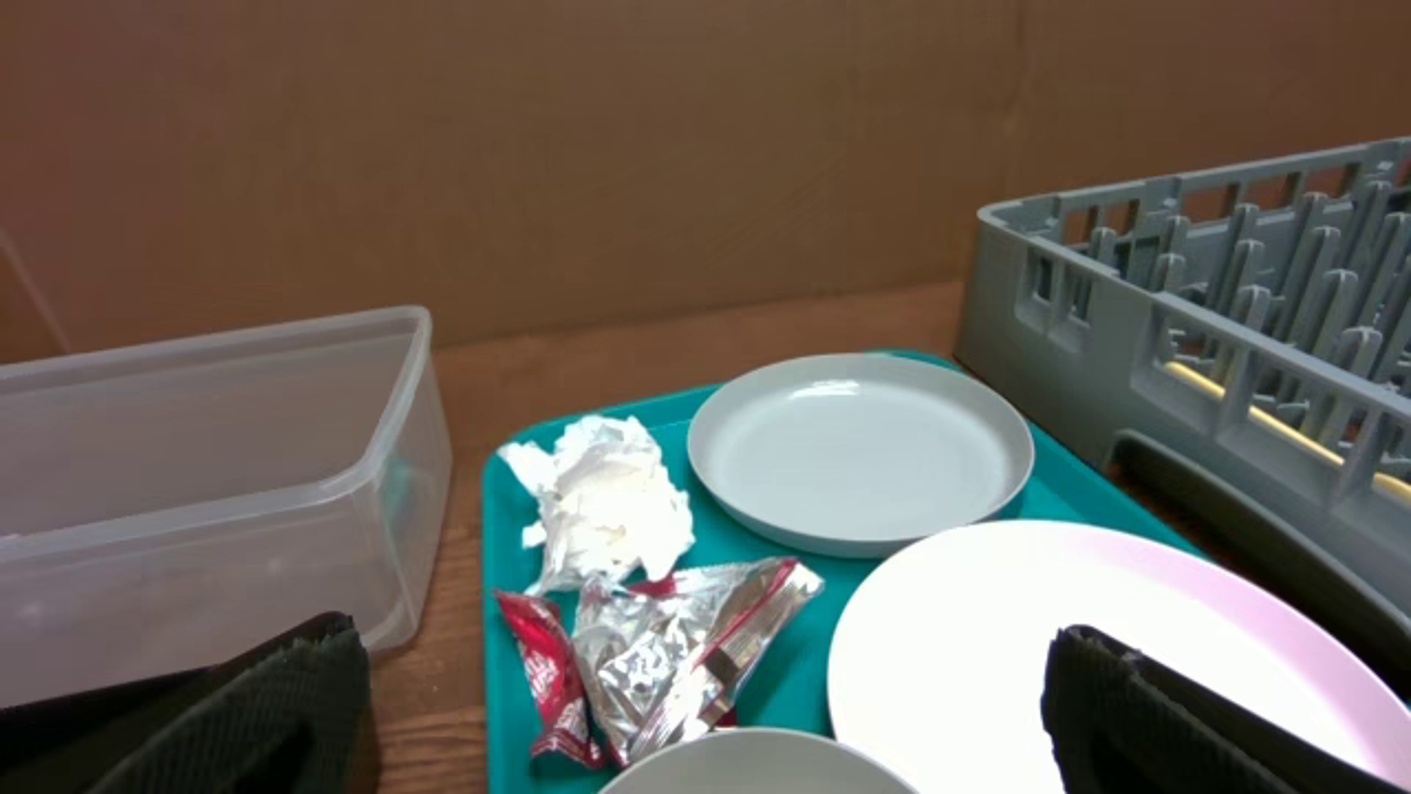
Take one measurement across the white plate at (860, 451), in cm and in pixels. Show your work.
True size ≈ 18.4 cm
Edge pixels: (693, 463), (1033, 447)
Size in pixels = √((1033 − 693)² + (463 − 447)²) = 340 px
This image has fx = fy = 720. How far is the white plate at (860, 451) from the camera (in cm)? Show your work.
Distance from the camera = focal length × true size ÷ size in pixels = 720 × 18.4 ÷ 340 = 39.0 cm
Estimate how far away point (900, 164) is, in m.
0.59
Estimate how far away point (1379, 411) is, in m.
0.25
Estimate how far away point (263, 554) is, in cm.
26.9
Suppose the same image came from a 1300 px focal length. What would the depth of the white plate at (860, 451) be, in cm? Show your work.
Distance from the camera = focal length × true size ÷ size in pixels = 1300 × 18.4 ÷ 340 = 70.4 cm
